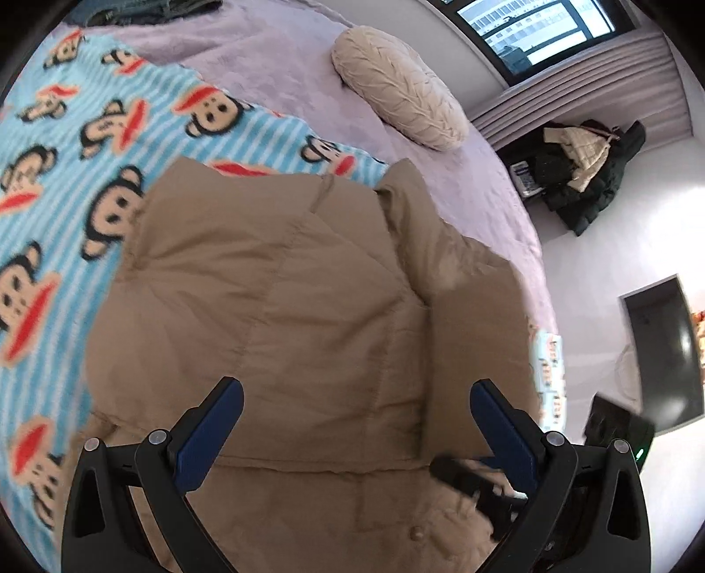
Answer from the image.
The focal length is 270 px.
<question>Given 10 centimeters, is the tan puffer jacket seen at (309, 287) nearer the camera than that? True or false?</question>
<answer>false</answer>
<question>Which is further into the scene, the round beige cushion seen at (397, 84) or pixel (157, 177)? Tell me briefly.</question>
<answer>The round beige cushion seen at (397, 84) is more distant.</answer>
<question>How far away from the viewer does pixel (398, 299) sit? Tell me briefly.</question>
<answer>Around 22.3 centimeters.</answer>
